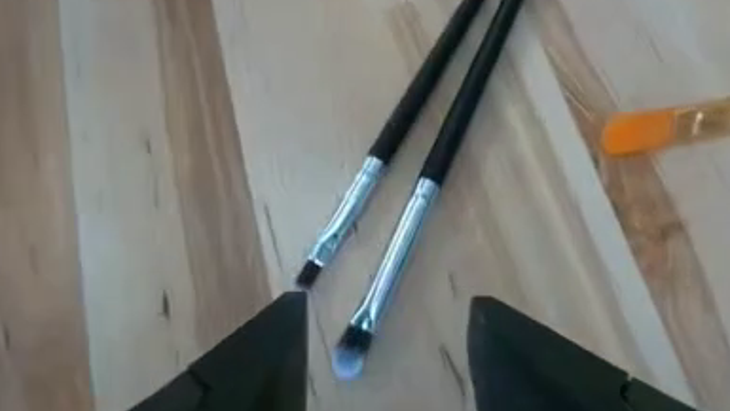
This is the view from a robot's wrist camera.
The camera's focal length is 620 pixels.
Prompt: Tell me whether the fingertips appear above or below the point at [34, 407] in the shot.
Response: above

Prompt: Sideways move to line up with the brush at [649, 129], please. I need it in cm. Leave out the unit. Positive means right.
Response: 7

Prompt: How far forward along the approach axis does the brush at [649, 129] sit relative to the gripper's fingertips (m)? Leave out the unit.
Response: 0.06

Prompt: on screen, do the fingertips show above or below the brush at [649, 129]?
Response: below

